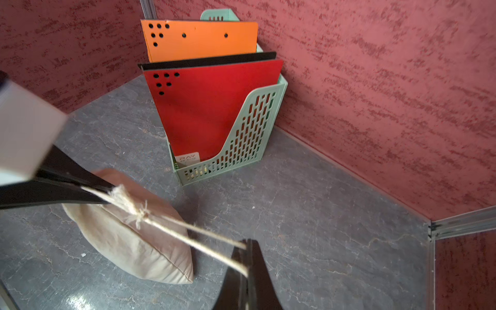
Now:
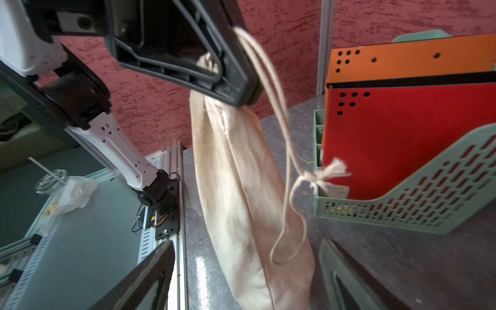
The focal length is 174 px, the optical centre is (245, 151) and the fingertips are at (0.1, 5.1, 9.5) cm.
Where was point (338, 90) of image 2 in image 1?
[150, 72]
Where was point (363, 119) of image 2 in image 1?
[183, 95]
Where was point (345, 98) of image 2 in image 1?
[159, 79]
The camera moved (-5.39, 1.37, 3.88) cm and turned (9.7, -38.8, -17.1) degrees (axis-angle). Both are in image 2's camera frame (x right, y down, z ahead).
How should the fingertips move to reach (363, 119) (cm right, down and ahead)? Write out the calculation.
In image 1: (183, 95)
Lens distortion: small
Corrected for the turn = (183, 95) rotated by (-9.7, 38.8, 17.1) degrees = (319, 129)
Parallax in x = 319 - 363 = -44 px
Pixels from centre = 319 - 245 = 74 px
Depth = (focal length · move right - pixels from centre · move ahead) / parallax = (174 · (-5.39) - 74 · 3.88) / (-44) = (-937.86 - 287.12) / (-44) = -1224.98 / (-44) = 27.8 cm
Right of the camera ≈ 19.0 cm
Down from the camera ≈ -4.8 cm
From the fingertips = (right, down, depth) - fingertips = (19.0, -4.8, 27.8) - (0.1, 5.1, 9.5) = (18.9, -9.9, 18.3) cm
Between the fingers? no
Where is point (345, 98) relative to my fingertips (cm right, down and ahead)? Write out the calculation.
In image 1: (159, 79)
Lens distortion: small
Corrected for the turn = (159, 79) rotated by (-9.7, 38.8, 17.1) degrees = (301, 112)
Parallax in x = 301 - 345 = -44 px
Pixels from centre = 301 - 245 = 56 px
Depth = (focal length · move right - pixels from centre · move ahead) / parallax = (174 · (-5.39) - 56 · 3.88) / (-44) = (-937.86 - 217.28) / (-44) = -1155.14 / (-44) = 26.3 cm
Right of the camera ≈ 15.1 cm
Down from the camera ≈ -7.5 cm
From the fingertips = (right, down, depth) - fingertips = (15.1, -7.5, 26.3) - (0.1, 5.1, 9.5) = (15.0, -12.6, 16.8) cm
Between the fingers? no
